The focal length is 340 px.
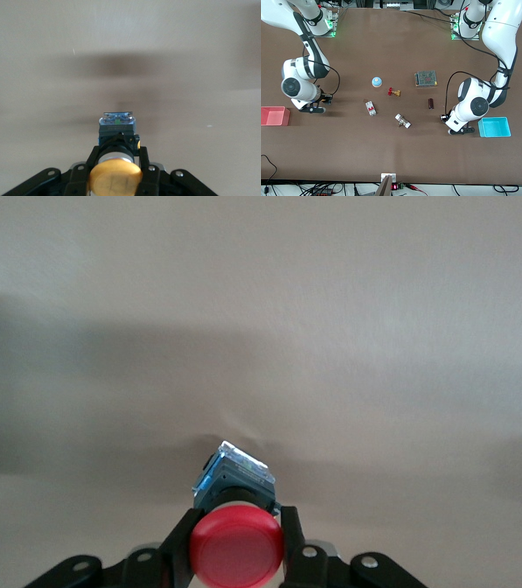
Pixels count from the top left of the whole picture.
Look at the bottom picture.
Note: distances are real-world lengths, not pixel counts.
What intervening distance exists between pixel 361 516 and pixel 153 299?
19.4 cm

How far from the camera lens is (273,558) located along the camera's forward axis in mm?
131

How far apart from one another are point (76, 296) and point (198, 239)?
0.257 feet

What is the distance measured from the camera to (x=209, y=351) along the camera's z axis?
0.20 metres

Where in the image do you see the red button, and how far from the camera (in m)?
[236,547], 0.128 m

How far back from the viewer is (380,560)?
0.11 m

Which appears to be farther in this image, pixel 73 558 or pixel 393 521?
pixel 393 521

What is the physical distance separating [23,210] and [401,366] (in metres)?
0.23

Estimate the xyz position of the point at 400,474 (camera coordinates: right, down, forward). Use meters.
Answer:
(0.093, 0.055, 0.224)

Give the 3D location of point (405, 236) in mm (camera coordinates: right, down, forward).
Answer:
(84, -91, 198)

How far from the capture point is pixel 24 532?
219 mm

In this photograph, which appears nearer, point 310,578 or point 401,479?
point 310,578

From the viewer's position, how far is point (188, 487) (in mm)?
219

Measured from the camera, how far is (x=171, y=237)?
19.3 cm

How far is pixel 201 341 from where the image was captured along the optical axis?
8.01 inches

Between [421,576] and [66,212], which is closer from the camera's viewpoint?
[66,212]

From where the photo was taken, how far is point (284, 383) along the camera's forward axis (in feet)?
0.69

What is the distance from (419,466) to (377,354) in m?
0.08
